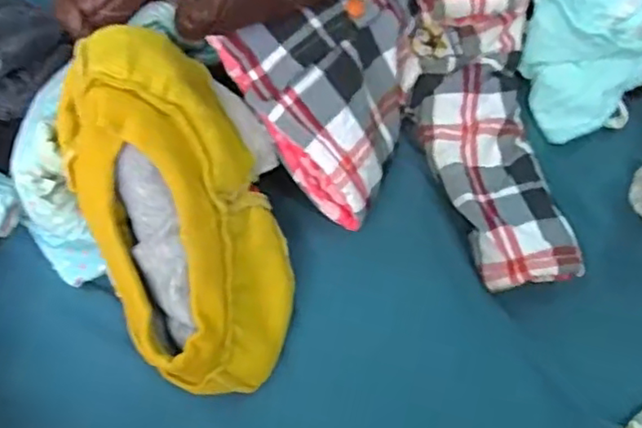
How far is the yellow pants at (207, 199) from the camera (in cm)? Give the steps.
Endpoints: (105, 28), (252, 392)
Real size ≈ 29.2 cm
Apparent size = √((252 - 105)² + (392 - 28)²) = 393 px
Focal length ≈ 620 px
Distance = focal length × real size / apparent size = 620 × 29.2 / 393 = 46.1 cm
